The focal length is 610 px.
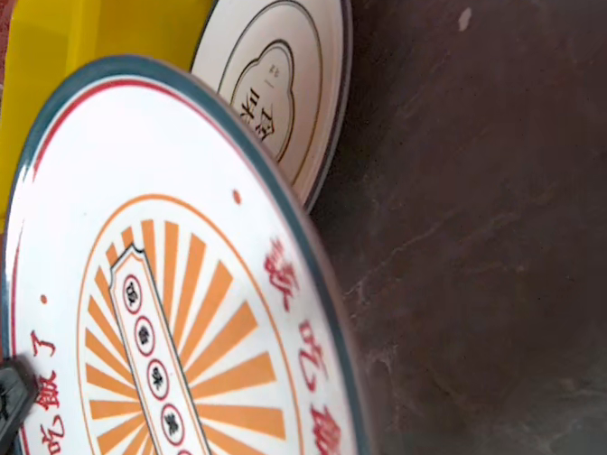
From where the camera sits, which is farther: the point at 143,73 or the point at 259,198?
the point at 143,73

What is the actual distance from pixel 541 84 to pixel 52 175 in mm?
160

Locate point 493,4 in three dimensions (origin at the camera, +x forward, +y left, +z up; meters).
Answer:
(0.235, -0.064, 0.073)

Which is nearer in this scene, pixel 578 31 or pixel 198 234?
pixel 198 234

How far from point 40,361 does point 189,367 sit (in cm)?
8.9

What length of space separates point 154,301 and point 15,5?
0.640 meters

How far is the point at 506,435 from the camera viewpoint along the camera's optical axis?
20.5 centimetres

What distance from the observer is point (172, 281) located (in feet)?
0.522

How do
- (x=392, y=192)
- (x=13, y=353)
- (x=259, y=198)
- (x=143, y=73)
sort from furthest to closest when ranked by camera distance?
(x=392, y=192) > (x=13, y=353) > (x=143, y=73) > (x=259, y=198)

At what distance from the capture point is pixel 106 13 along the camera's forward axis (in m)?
0.385

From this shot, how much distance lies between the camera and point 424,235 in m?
0.245

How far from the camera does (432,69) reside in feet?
0.835

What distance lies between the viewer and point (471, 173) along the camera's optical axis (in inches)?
9.11

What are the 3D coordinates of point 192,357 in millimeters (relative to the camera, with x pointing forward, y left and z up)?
(157, 30, -32)

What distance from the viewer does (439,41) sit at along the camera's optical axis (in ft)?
0.831

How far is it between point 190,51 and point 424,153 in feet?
0.771

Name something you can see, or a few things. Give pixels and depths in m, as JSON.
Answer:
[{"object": "white orange-sunburst plate", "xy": [190, 416], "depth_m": 0.160}]

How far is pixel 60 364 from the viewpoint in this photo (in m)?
0.207
